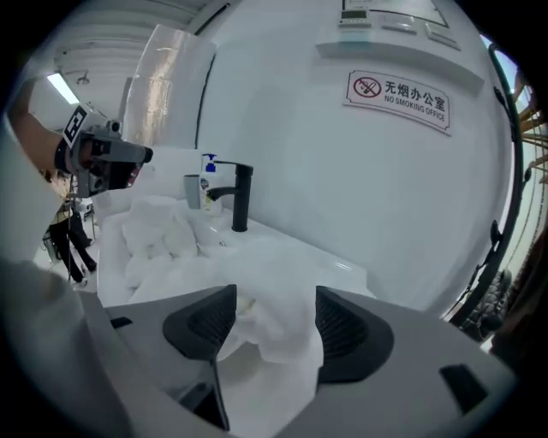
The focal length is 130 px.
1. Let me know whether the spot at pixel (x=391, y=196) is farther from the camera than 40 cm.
Nope.
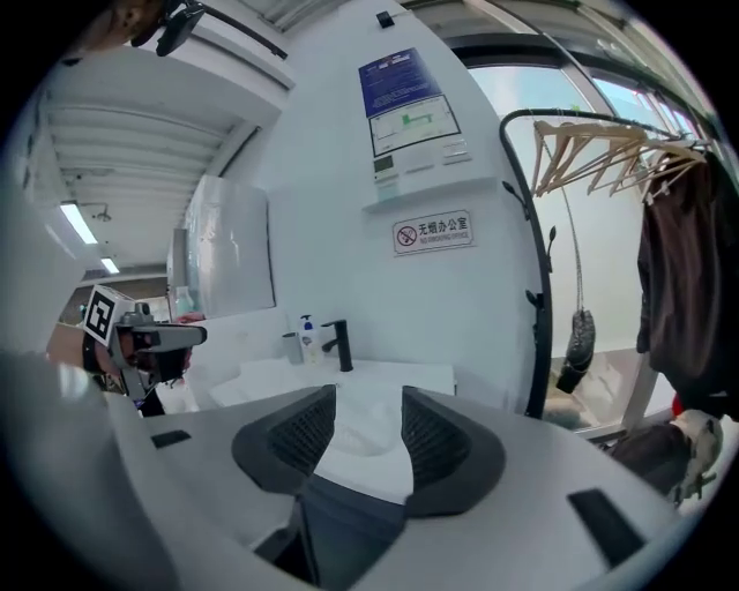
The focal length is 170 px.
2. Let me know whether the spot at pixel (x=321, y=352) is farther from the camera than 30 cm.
Yep.
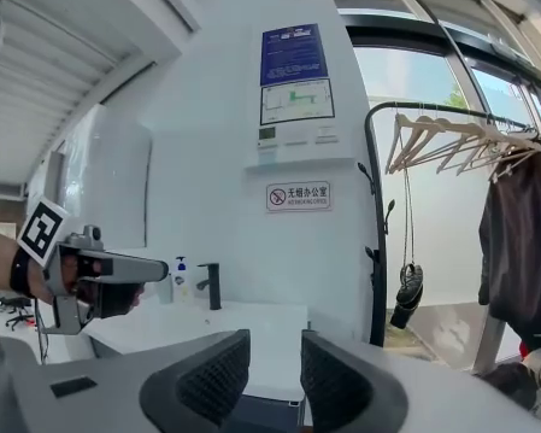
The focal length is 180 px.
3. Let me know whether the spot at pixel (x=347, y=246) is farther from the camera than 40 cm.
Yep.
